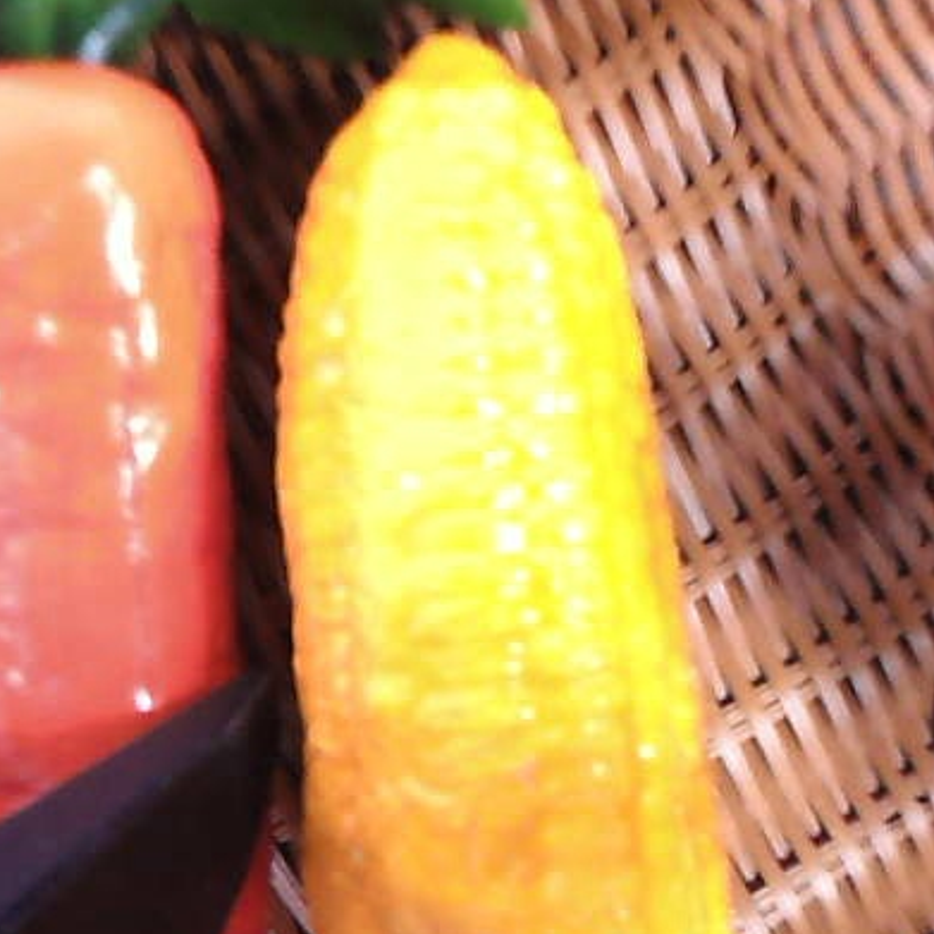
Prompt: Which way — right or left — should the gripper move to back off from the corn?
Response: right

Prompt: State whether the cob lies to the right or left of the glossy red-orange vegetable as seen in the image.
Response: right

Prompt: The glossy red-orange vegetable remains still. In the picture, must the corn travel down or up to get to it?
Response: up

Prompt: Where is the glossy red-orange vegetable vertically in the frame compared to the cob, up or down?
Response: up

